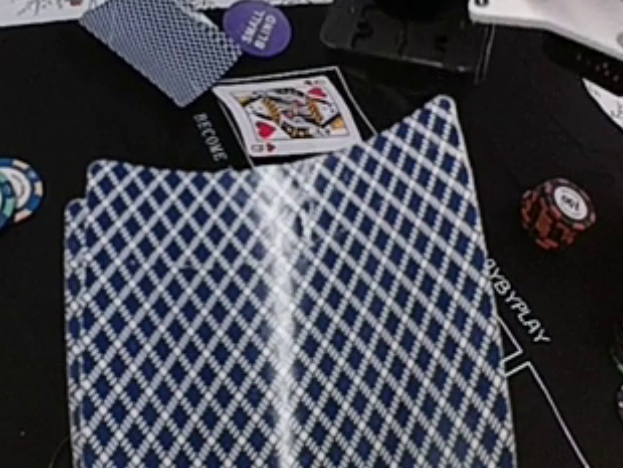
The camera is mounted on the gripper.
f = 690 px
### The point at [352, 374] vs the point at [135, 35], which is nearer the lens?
the point at [352, 374]

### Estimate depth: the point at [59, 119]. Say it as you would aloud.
three hundred forty-nine millimetres

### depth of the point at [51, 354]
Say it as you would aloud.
two hundred eighty millimetres

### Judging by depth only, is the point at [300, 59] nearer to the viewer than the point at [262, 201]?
no

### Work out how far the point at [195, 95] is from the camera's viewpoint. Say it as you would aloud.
three hundred eighty-seven millimetres

